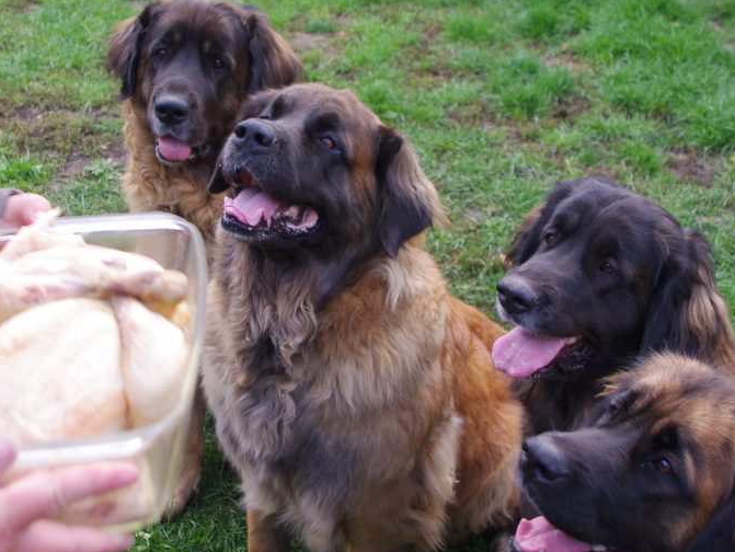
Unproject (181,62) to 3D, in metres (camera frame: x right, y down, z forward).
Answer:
(-0.86, -0.98, 4.16)

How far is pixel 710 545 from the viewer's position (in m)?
2.13

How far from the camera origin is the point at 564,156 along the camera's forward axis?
5.98 metres

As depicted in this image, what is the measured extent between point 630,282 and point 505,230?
220 centimetres

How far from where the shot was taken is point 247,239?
2.94 metres

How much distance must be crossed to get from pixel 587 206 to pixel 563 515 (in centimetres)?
129

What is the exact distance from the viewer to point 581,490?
7.40ft

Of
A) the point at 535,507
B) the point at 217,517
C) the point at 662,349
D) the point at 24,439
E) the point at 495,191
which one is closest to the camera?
the point at 24,439

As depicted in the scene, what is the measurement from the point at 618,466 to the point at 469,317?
4.79 feet

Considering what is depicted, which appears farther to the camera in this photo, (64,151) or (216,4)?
(64,151)

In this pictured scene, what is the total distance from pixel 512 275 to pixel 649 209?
0.54m

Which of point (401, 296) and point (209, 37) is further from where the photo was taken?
point (209, 37)

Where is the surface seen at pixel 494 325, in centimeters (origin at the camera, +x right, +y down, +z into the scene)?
(54, 21, 386)

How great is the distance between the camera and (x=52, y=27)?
25.4 ft

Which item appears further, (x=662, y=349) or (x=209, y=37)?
(x=209, y=37)

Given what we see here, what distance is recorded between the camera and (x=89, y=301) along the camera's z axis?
143 centimetres

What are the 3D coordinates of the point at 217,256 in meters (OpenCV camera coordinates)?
(-0.56, -0.07, 3.37)

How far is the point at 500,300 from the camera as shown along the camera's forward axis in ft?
10.2

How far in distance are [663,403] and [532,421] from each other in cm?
93

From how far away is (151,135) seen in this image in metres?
4.16

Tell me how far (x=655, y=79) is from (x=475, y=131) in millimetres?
1513

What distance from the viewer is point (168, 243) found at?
1800 mm

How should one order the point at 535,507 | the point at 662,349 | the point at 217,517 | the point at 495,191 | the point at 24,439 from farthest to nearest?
the point at 495,191
the point at 217,517
the point at 662,349
the point at 535,507
the point at 24,439
